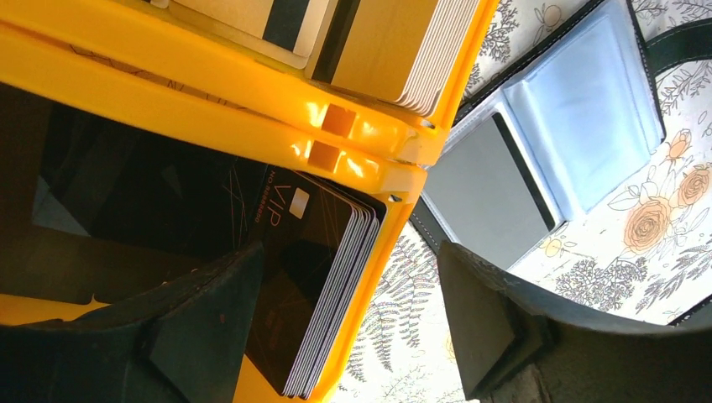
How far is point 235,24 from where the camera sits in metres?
0.139

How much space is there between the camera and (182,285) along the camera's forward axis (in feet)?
0.308

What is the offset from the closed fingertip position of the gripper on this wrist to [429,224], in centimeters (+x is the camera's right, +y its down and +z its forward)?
(4.0, -0.9, 4.1)

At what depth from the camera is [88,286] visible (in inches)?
6.18

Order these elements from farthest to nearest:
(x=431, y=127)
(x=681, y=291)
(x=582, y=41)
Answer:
(x=681, y=291) → (x=582, y=41) → (x=431, y=127)

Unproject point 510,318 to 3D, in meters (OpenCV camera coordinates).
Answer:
(0.035, 0.026, 0.082)

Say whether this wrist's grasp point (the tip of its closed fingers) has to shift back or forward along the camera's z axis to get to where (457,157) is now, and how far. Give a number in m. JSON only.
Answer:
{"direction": "forward", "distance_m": 0.032}

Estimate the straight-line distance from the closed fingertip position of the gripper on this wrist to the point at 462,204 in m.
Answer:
0.073

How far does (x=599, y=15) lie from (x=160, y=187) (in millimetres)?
221

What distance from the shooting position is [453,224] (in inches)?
7.60

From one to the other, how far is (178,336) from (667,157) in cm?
29.1

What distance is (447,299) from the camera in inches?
5.36

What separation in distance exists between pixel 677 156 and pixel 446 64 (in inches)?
8.40

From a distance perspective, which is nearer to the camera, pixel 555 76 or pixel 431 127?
pixel 431 127

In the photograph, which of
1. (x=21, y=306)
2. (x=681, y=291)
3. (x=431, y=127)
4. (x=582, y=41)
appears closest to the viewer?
(x=431, y=127)

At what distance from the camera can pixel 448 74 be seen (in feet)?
0.395

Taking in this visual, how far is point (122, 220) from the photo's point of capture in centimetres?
15.5

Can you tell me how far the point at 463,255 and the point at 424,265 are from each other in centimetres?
8.5

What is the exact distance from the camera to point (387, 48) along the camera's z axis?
4.88 inches

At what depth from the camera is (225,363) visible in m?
0.106

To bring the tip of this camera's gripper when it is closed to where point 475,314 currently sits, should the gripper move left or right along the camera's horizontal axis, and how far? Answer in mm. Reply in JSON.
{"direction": "right", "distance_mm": 37}

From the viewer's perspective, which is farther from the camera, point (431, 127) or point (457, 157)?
point (457, 157)

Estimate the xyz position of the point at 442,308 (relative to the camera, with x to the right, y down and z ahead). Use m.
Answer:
(0.052, 0.064, 0.222)

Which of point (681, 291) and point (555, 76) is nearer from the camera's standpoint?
point (555, 76)

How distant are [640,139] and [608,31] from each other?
68mm

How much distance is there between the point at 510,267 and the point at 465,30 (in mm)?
150

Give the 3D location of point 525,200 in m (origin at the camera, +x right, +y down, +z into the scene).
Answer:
(0.094, -0.003, 0.201)
